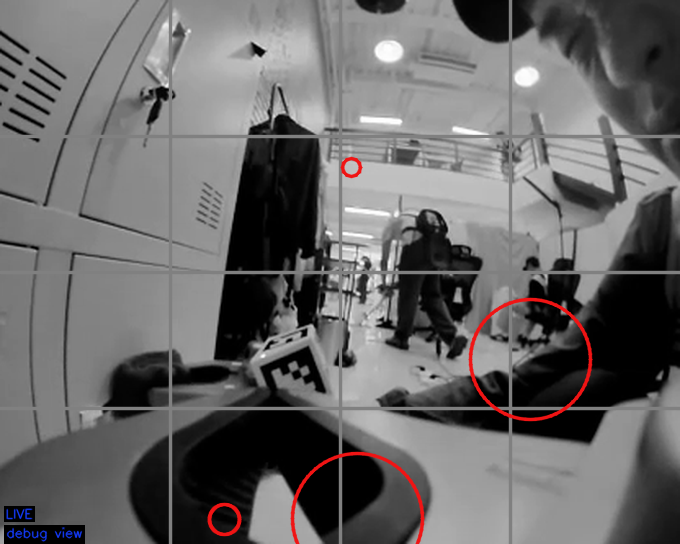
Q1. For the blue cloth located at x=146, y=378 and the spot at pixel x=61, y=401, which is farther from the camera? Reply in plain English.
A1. That would be the blue cloth located at x=146, y=378.

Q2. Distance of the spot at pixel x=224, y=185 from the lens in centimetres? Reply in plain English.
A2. It's 37.2 centimeters away.

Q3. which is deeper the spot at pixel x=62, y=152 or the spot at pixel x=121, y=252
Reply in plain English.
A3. The spot at pixel x=121, y=252, I'd say.

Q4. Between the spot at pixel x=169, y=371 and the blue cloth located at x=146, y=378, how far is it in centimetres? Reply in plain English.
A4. Estimated: 2.5 centimeters.

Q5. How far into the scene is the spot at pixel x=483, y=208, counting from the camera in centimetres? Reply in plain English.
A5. Roughly 420.9 centimeters.

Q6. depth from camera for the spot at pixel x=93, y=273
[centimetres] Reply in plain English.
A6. Maybe 14.4 centimeters.

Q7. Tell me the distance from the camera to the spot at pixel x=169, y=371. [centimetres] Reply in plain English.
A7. About 19.9 centimeters.

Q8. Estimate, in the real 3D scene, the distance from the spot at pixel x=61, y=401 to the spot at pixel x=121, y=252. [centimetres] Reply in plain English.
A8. Around 15.0 centimeters.

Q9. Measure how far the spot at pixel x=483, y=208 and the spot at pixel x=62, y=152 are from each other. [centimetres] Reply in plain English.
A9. Around 502.4 centimeters, point to point.

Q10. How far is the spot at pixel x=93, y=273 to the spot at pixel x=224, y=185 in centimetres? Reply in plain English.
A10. approx 27.4 centimeters

